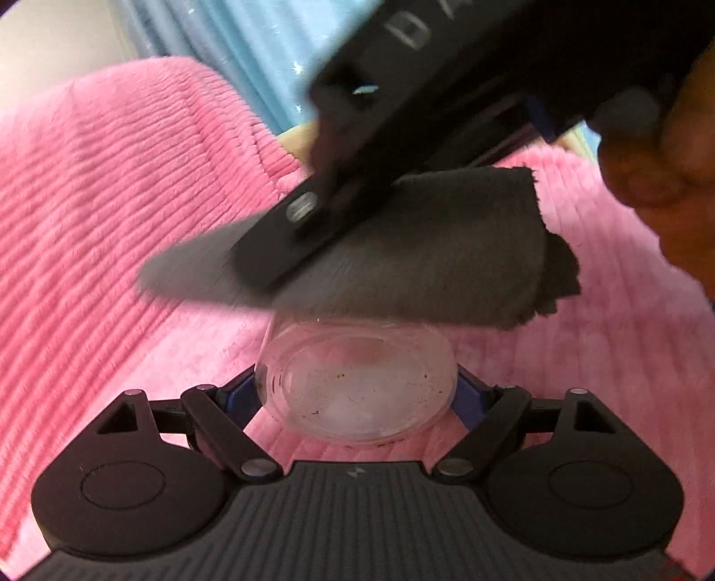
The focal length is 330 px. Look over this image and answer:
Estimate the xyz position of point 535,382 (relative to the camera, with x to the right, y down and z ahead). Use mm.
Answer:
(82, 36, 142)

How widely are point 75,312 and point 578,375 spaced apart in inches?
17.62

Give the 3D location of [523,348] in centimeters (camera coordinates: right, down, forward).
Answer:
(8.5, 2.2, 16.2)

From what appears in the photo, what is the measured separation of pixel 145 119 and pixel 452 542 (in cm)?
54.9

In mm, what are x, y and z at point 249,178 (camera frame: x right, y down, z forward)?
(-187, -212, 506)

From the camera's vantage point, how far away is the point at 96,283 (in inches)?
11.79

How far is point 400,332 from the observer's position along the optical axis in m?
0.127

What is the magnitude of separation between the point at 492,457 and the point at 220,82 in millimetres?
678

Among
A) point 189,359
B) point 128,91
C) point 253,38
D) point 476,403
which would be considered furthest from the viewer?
point 253,38

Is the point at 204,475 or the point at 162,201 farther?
the point at 162,201

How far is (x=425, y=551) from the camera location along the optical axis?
41mm

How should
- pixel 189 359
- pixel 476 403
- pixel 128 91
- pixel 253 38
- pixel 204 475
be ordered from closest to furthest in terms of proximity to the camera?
pixel 204 475
pixel 476 403
pixel 189 359
pixel 128 91
pixel 253 38

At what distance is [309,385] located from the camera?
0.125 m

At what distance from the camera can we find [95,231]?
0.299 metres

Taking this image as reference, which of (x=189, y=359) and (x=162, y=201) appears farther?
(x=162, y=201)

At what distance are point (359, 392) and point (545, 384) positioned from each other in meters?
0.088

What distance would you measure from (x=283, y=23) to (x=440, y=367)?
681mm

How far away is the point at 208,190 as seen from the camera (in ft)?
1.522

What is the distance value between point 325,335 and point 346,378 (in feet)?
0.060

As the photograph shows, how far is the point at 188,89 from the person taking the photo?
422 millimetres

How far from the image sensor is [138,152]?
1.145 feet

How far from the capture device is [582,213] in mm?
234
